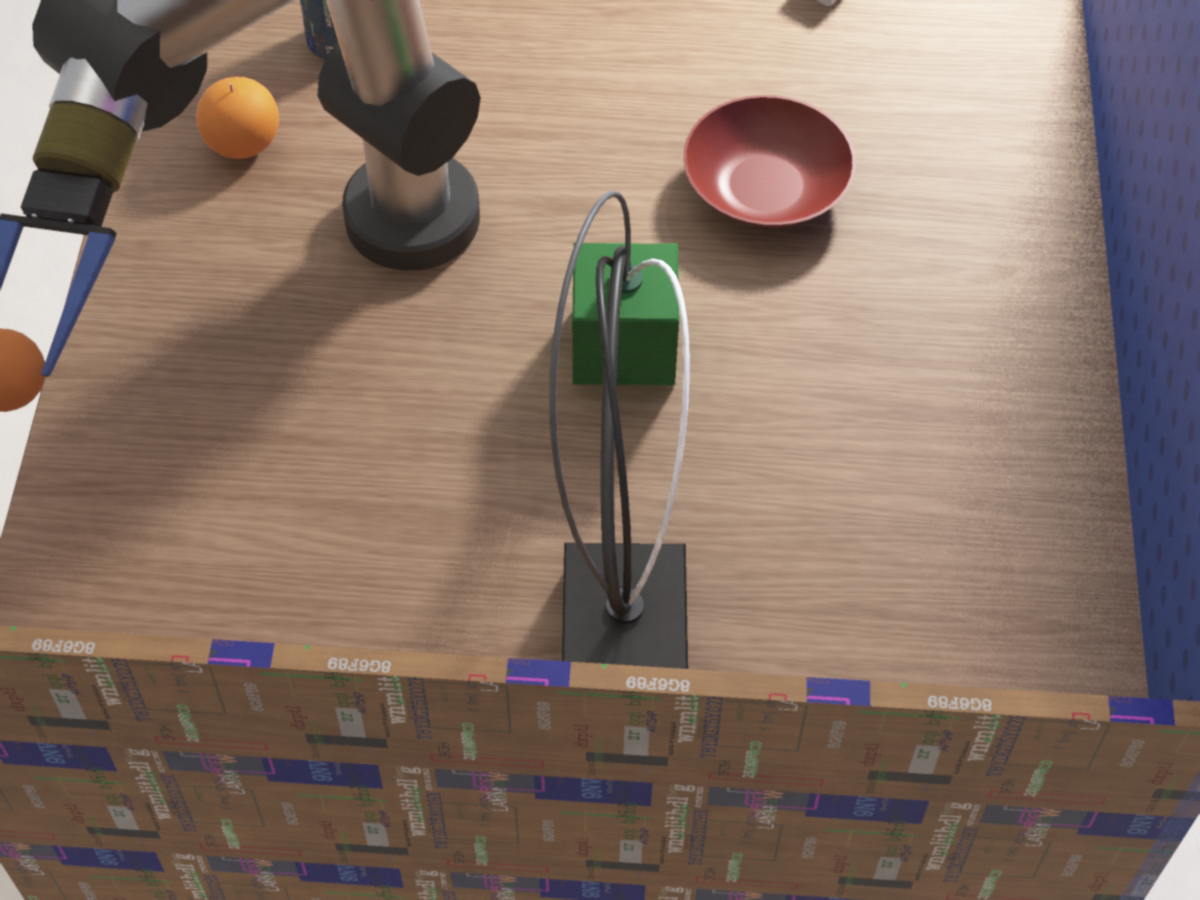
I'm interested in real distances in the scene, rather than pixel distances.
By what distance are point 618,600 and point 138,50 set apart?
578 millimetres

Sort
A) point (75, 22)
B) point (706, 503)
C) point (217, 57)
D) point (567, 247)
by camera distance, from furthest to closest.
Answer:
1. point (217, 57)
2. point (567, 247)
3. point (706, 503)
4. point (75, 22)

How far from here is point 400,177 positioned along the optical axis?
177.3cm

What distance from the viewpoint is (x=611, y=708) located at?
1.427 metres

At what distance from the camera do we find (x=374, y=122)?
1.700m

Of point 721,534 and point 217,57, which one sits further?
point 217,57

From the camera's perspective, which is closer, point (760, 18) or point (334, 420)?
point (334, 420)

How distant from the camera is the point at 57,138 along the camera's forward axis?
157.1cm

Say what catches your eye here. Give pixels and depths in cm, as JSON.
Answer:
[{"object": "bowl", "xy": [769, 160], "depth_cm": 191.8}]

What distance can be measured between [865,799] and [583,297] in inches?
19.28

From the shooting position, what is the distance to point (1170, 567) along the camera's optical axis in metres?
1.561

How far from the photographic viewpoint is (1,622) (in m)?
1.637

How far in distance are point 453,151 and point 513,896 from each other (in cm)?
66.1

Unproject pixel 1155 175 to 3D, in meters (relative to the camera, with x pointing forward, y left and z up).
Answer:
(1.687, -0.473, 0.234)

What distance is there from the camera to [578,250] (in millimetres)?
1449

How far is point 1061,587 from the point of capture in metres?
1.662

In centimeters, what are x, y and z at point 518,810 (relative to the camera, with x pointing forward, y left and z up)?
(159.1, 6.5, -28.9)

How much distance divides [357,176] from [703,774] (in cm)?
68.7
